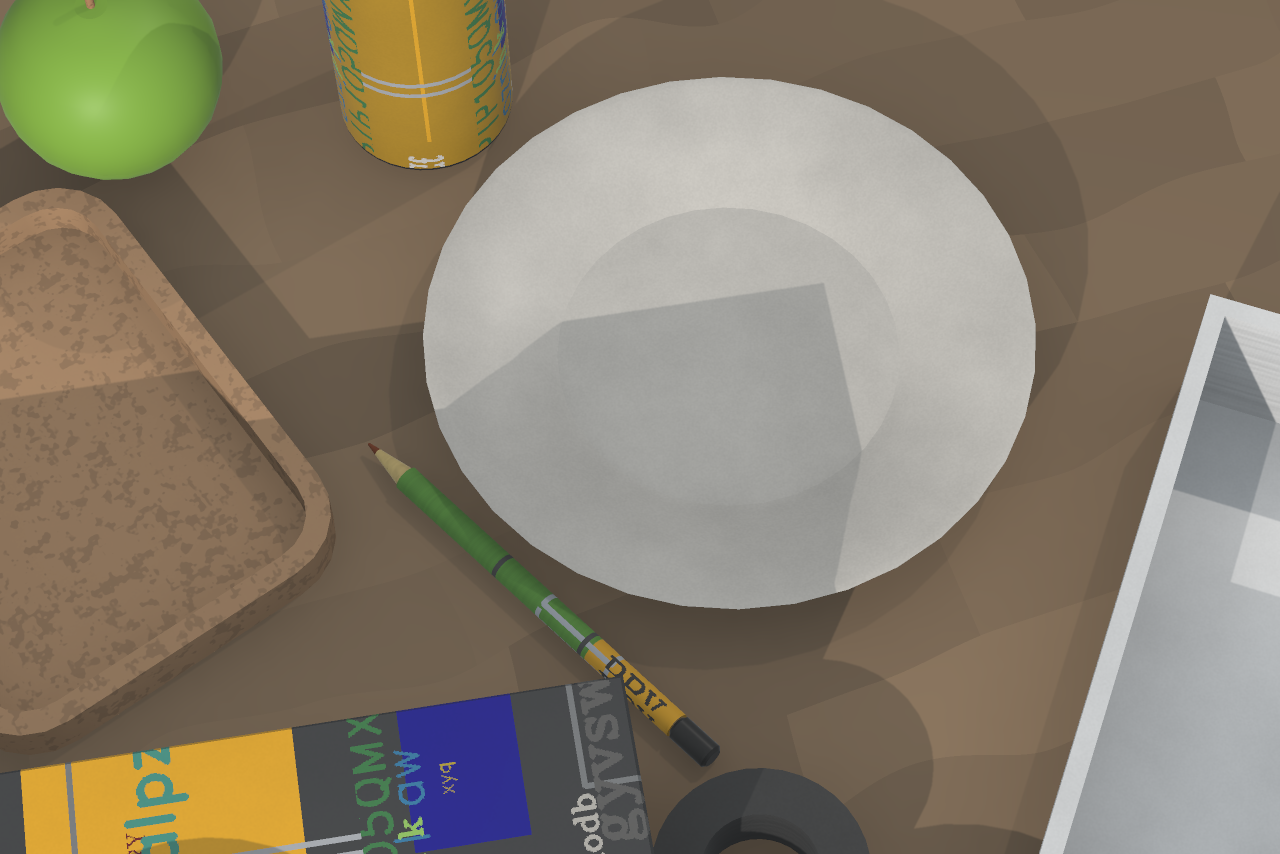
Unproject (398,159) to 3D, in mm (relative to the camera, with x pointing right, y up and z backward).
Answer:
(-73, 81, -892)

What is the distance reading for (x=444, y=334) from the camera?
0.854m

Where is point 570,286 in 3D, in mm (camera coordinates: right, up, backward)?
(-21, 42, -875)

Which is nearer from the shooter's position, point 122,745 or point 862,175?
point 122,745

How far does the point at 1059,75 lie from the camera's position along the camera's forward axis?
91.5cm

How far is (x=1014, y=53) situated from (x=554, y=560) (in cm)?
22.4

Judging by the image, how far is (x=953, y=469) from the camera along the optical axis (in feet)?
2.736

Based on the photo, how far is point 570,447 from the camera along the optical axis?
2.779ft

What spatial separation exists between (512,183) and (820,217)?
0.305 ft

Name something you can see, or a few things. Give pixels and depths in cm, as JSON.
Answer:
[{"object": "plate", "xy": [729, 343], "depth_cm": 86.6}]

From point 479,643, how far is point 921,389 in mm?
148

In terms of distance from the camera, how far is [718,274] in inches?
34.54

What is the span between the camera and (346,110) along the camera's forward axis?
890 mm

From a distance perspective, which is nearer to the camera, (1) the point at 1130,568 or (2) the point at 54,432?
(1) the point at 1130,568

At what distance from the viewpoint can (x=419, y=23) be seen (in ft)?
2.722

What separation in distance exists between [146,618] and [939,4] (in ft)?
1.035

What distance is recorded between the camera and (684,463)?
2.781 feet

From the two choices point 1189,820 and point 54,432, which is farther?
point 54,432
